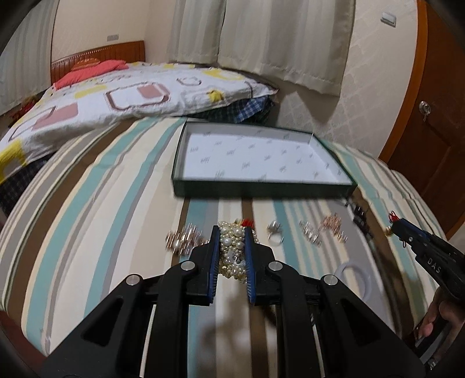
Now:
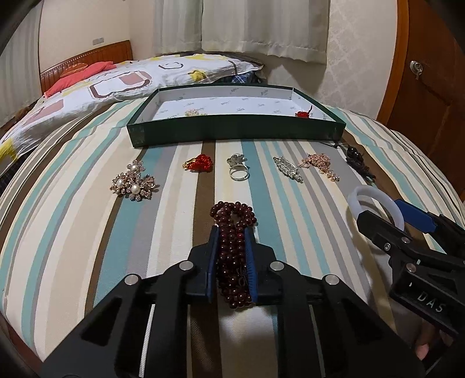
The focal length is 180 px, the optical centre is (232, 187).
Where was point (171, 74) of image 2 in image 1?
[190, 92]
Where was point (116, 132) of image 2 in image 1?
[148, 169]
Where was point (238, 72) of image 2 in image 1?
[254, 95]
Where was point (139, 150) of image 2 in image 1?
[182, 202]
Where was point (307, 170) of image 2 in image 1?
[324, 233]
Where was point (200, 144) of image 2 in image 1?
[239, 202]
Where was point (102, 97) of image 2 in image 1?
[120, 110]
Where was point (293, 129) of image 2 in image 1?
[315, 191]
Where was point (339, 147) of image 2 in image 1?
[349, 205]
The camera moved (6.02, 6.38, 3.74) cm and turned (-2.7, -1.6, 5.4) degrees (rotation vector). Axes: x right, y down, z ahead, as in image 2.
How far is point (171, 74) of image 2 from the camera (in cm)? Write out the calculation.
Match in image 1: (190, 92)
Lens distortion: too large to triangulate
Estimated depth: about 63.2 cm
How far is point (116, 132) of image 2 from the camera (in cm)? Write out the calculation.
Match in image 1: (148, 169)
Lens distortion: too large to triangulate
Estimated depth: about 25.1 cm
